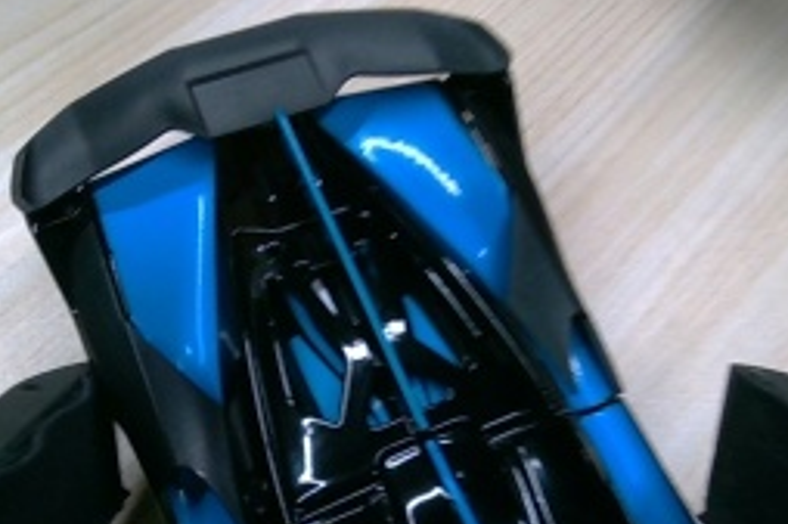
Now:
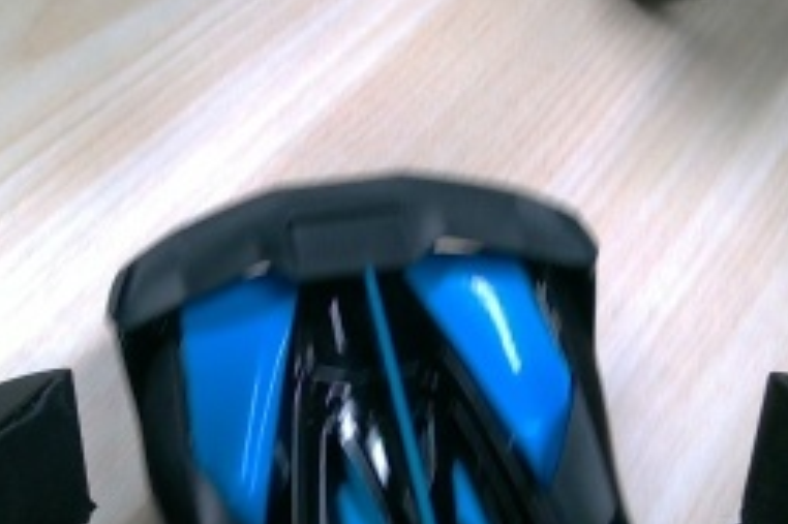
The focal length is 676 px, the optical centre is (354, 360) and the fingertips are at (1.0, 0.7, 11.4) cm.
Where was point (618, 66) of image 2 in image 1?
[651, 3]
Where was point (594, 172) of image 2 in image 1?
[612, 113]
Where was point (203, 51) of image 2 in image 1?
out of view
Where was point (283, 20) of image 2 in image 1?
out of view
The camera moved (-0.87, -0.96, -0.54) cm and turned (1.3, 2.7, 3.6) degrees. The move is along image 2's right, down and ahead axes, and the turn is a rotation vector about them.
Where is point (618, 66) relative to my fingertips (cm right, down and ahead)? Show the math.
In image 1: (651, 3)
Lens distortion: small
Corrected for the turn = (651, 3) rotated by (-1.3, -2.7, -3.6) degrees = (589, 12)
Shift in y = 12 - 66 = -54 px
Pixels from centre = 12 - 360 = -348 px
Depth = (focal length * move down - pixels from centre * move ahead) / shift = (676 * (-0.96) - (-348) * (-0.54)) / (-54) = (-648.96 - 187.92) / (-54) = -836.88 / (-54) = 15.5 cm
Right of the camera = (x - centre x) * depth / focal length = (618 - 354) * 15.5 / 676 = 6.1 cm
Down from the camera = (y - centre y) * depth / focal length = (66 - 360) * 15.5 / 676 = -6.7 cm
Offset = (right, down, depth) - fingertips = (6.1, -6.7, 15.5) - (1.0, 0.7, 11.4) = (5.1, -7.4, 4.1) cm
If I closed now, would that point be between the fingertips? no
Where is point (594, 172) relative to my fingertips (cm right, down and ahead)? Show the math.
In image 1: (612, 113)
Lens distortion: small
Corrected for the turn = (612, 113) rotated by (-1.3, -2.7, -3.6) degrees = (559, 120)
Shift in y = 120 - 172 = -52 px
Pixels from centre = 120 - 360 = -240 px
Depth = (focal length * move down - pixels from centre * move ahead) / shift = (676 * (-0.96) - (-240) * (-0.54)) / (-52) = (-648.96 - 129.6) / (-52) = -778.56 / (-52) = 15.0 cm
Right of the camera = (x - centre x) * depth / focal length = (594 - 354) * 15.0 / 676 = 5.3 cm
Down from the camera = (y - centre y) * depth / focal length = (172 - 360) * 15.0 / 676 = -4.2 cm
Offset = (right, down, depth) - fingertips = (5.3, -4.2, 15.0) - (1.0, 0.7, 11.4) = (4.3, -4.9, 3.6) cm
If I closed now, would that point be between the fingertips? no
